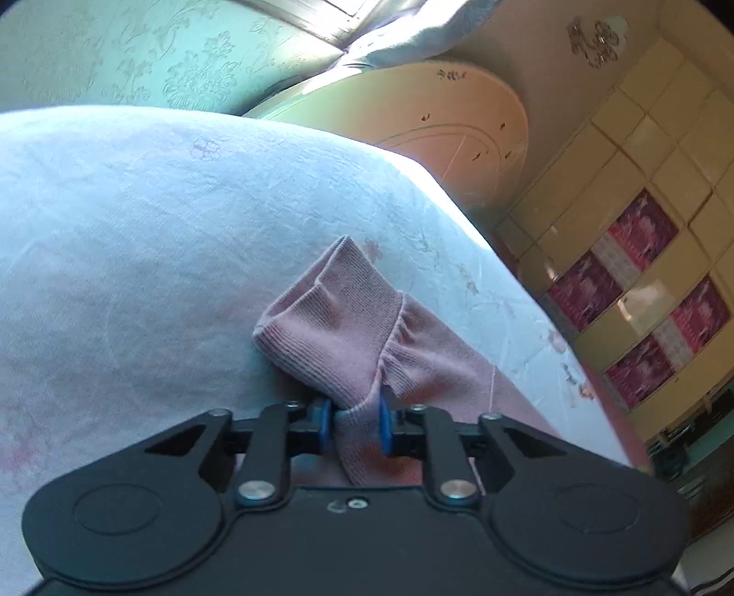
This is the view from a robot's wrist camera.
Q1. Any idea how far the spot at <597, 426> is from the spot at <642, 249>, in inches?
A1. I'd say 85.9 inches.

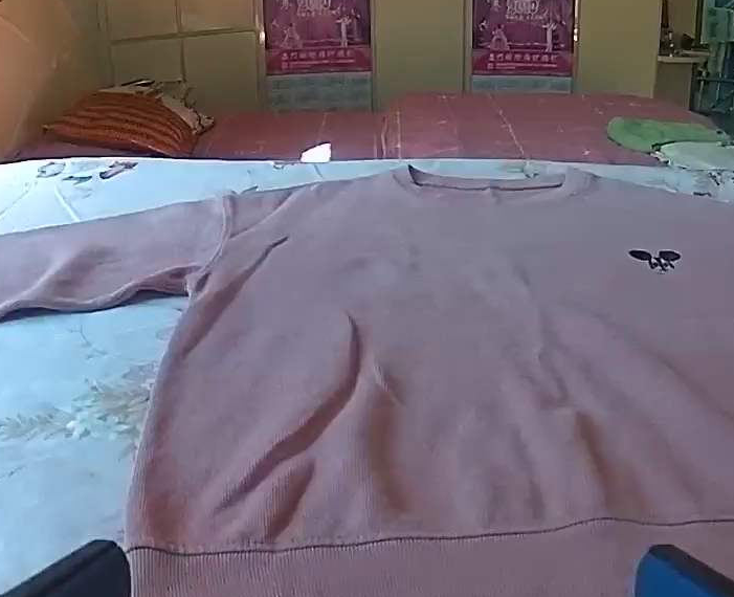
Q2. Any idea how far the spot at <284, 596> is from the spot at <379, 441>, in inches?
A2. I'd say 4.7 inches.

